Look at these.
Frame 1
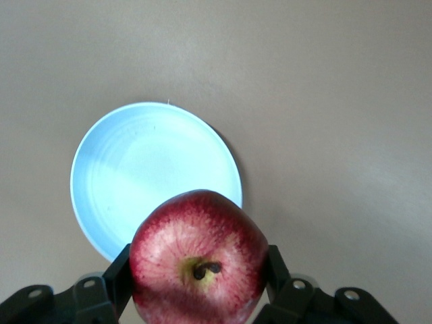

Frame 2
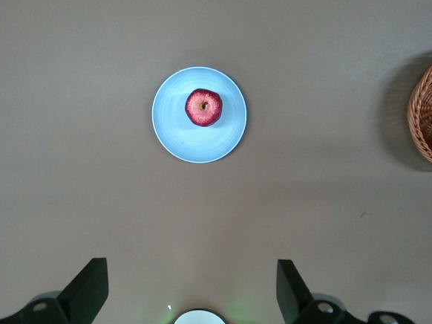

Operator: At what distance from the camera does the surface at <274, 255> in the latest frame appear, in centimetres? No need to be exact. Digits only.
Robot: 68
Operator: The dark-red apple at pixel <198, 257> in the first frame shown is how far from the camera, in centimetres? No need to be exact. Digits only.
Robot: 12
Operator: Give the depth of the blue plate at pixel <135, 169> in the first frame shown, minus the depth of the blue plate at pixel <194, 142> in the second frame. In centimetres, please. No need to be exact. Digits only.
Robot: -32
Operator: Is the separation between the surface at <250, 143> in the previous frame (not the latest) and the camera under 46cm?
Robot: yes
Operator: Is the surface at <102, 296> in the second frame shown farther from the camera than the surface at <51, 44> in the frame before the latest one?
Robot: no
